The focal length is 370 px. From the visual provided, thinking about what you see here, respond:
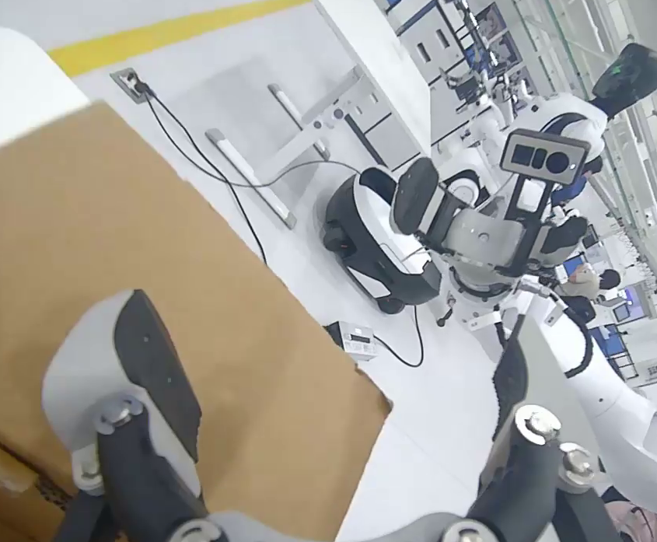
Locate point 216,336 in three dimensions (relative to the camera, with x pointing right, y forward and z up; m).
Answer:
(-0.054, 0.177, -0.032)

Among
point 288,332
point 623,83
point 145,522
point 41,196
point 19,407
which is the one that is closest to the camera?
point 145,522

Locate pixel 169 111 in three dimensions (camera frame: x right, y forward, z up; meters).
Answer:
(-0.565, 1.350, 0.564)

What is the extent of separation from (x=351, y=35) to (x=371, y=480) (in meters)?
1.585

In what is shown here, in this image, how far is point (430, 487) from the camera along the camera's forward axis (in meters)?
1.665

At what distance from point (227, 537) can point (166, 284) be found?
13.0 centimetres

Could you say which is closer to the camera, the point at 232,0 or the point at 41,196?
the point at 41,196

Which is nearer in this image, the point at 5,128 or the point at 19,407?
the point at 19,407

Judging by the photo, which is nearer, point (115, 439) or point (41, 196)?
point (115, 439)

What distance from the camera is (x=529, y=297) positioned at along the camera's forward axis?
376 mm

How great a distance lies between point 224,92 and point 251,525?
186.8 cm

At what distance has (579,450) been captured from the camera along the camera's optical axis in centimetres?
7.8

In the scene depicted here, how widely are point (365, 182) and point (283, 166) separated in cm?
43.9

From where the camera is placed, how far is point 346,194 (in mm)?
1722

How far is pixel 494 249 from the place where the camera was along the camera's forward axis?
0.985ft

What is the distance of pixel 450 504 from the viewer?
1.725 meters

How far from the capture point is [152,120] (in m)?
1.260

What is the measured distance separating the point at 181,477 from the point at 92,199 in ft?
0.421

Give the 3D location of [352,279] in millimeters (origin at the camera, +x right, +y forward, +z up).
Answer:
(120, 1806, -43)

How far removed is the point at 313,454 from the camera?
196 millimetres

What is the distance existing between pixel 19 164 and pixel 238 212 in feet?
4.141

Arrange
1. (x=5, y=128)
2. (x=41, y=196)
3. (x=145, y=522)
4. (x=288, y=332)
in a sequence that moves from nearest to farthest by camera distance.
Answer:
(x=145, y=522)
(x=41, y=196)
(x=288, y=332)
(x=5, y=128)

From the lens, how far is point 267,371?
19.1 centimetres
